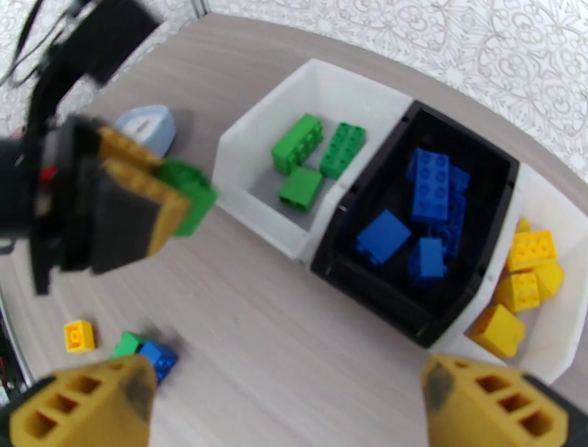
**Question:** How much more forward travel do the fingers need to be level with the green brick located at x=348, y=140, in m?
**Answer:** 0.258 m

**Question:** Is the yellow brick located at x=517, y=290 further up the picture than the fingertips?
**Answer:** Yes

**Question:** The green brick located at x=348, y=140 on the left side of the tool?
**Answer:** No

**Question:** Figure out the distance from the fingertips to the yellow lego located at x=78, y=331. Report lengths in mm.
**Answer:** 305 mm

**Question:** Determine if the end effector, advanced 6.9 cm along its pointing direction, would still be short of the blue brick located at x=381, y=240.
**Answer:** Yes

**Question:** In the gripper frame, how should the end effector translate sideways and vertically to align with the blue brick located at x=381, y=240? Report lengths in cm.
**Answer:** Right 7.2 cm, then down 4.0 cm

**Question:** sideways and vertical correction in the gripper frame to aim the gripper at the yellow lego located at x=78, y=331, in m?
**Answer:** Left 0.242 m, then down 0.141 m

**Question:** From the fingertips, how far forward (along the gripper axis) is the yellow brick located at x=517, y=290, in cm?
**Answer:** 9.8 cm

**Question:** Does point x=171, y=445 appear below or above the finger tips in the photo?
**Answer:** Below

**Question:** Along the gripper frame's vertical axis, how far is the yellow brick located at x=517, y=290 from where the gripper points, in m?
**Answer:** Down 0.059 m

